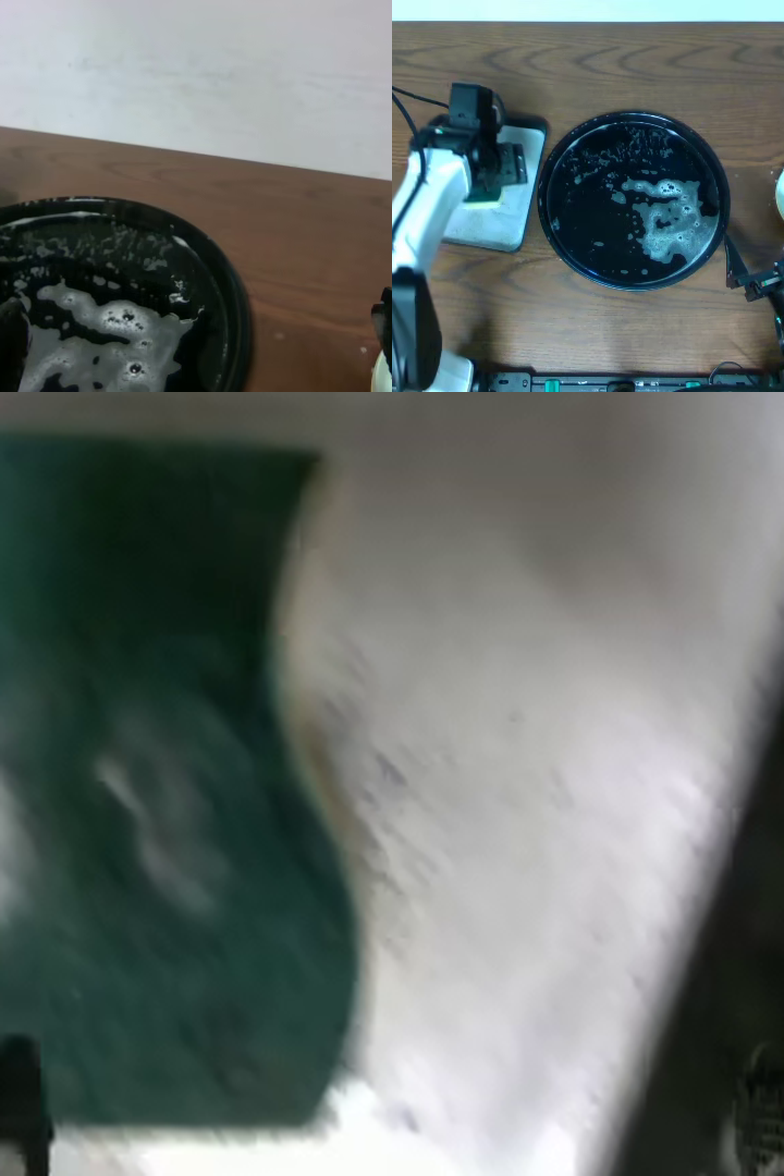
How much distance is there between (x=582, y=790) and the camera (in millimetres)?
168

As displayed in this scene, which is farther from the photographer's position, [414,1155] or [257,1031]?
[414,1155]

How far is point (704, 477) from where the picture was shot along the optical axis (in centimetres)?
16.0

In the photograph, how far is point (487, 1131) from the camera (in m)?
0.18

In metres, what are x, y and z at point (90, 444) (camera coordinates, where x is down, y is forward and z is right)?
(-0.051, 0.130, -0.045)

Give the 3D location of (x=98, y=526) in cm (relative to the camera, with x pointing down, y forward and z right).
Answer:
(-3.9, 13.2, -4.4)

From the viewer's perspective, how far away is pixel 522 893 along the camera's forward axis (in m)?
0.17

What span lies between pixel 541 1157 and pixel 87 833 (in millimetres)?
112

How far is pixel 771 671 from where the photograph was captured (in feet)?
0.54

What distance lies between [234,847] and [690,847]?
8.8cm

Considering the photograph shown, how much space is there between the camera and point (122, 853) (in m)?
0.14

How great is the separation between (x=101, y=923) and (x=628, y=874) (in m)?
0.10

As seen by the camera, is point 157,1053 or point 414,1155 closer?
point 157,1053

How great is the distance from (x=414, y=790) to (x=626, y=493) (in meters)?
0.07

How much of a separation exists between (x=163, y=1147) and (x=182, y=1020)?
4.5cm

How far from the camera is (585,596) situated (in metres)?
0.16

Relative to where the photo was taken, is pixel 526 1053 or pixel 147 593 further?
pixel 526 1053

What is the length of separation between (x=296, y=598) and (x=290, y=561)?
0.077ft

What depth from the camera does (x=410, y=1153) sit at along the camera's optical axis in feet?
0.58

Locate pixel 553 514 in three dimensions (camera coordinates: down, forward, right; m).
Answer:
(-0.049, 0.160, 0.029)

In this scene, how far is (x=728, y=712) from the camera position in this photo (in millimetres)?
167
